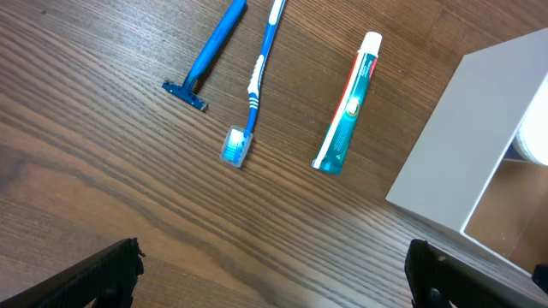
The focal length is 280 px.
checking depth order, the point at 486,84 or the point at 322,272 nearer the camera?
point at 486,84
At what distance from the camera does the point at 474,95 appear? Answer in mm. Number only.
256
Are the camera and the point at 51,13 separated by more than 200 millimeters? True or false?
True
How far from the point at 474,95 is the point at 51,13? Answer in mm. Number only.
392
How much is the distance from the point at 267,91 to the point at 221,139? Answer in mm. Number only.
66
